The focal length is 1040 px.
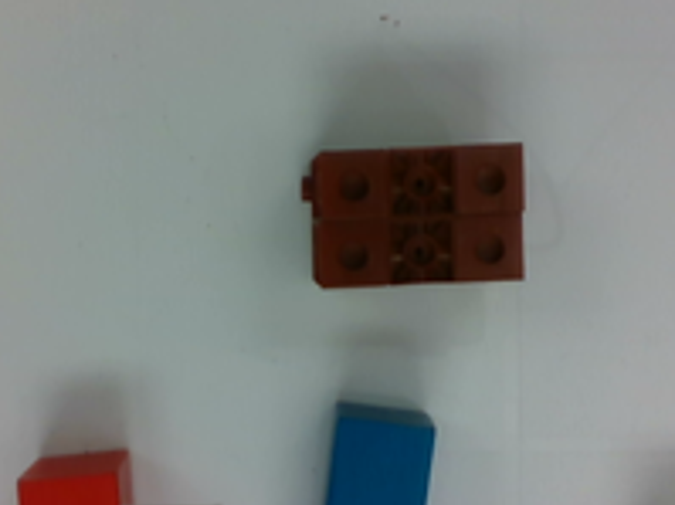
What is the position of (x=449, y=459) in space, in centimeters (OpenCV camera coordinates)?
(3.5, 6.5, 33.0)

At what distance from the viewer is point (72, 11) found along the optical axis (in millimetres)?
318

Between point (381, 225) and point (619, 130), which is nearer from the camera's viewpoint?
point (381, 225)

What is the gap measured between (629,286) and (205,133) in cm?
14.1

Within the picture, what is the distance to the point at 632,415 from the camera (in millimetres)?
334

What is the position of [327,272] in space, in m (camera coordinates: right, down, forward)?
(-0.003, 0.006, 0.288)

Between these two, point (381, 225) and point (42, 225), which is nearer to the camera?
point (381, 225)

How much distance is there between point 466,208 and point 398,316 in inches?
2.05

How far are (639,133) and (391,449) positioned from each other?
126 millimetres

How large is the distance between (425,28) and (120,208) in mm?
110

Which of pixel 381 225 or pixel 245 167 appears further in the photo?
pixel 245 167

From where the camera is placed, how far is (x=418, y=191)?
0.293 metres

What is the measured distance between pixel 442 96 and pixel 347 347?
0.274 ft

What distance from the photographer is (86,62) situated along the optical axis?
318mm

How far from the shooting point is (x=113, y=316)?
321 millimetres

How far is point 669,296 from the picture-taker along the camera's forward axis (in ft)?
1.094

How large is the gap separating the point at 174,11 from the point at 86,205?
0.215 feet

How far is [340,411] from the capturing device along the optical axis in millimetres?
309

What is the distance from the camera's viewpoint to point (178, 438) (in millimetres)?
323

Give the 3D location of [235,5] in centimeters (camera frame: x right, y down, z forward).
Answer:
(-3.1, -7.6, 32.1)

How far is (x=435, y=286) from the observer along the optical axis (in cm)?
32.8
